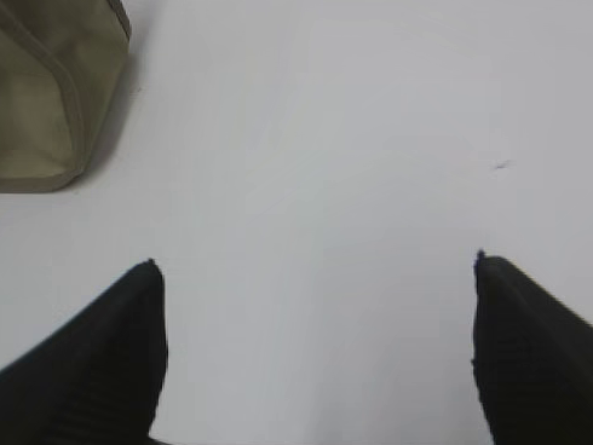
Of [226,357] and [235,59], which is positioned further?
[235,59]

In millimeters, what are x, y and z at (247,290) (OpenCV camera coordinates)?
(-28, 39, 343)

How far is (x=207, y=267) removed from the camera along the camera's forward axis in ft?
1.159

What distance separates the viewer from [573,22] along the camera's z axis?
41.1cm

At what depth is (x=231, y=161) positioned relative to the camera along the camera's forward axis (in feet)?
1.277

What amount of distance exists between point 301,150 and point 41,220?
0.170 m

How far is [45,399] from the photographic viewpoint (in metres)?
0.078

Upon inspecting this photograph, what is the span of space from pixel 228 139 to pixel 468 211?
6.44 inches

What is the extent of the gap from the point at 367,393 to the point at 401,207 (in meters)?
0.111

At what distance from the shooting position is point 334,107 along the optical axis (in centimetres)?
40.0

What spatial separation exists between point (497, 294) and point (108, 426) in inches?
2.61

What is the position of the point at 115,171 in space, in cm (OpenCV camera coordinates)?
(-11.9, -3.4, 39.7)

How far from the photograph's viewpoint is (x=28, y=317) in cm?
35.4

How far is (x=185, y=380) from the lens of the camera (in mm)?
323

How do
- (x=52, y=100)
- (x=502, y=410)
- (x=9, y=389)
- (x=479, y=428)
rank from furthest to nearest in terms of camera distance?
(x=52, y=100) > (x=479, y=428) > (x=502, y=410) > (x=9, y=389)

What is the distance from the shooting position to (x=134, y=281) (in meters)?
0.110

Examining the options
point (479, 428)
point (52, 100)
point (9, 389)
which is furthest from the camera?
point (52, 100)

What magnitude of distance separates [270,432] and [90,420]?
23.0cm

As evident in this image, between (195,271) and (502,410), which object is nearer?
(502,410)

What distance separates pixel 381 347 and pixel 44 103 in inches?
10.10

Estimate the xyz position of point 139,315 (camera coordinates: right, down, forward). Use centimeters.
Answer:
(-2.7, 1.6, 10.6)

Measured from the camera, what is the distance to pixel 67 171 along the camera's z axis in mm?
395

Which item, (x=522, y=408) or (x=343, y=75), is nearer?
(x=522, y=408)
